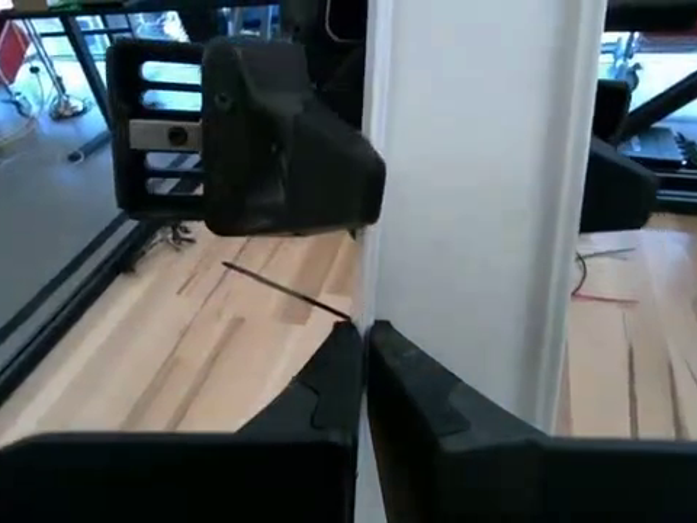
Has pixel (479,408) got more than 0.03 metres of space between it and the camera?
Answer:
Yes
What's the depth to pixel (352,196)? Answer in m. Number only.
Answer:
0.111
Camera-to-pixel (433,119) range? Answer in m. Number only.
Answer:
0.117
